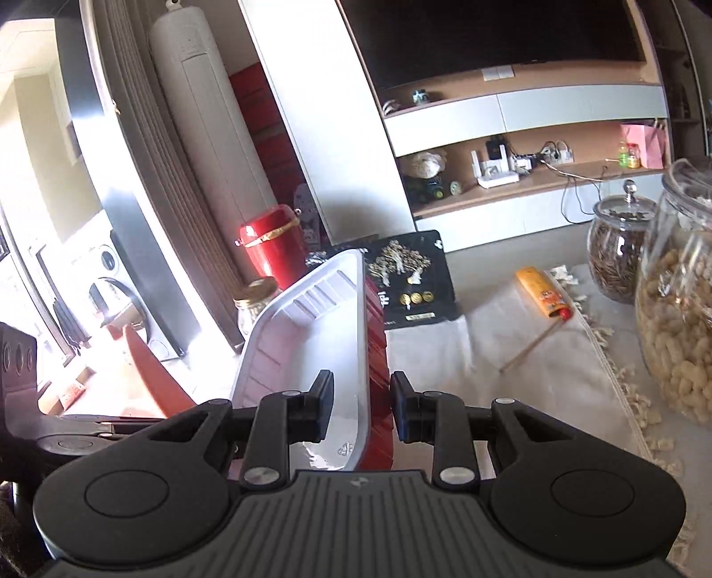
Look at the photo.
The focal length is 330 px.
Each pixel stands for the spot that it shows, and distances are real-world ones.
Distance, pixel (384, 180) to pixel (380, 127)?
around 0.9 ft
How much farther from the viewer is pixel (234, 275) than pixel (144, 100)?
around 1.9 ft
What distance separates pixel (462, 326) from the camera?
around 1.7 ft
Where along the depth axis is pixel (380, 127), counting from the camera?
around 4.7 ft
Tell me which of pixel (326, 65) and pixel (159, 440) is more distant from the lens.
pixel (326, 65)
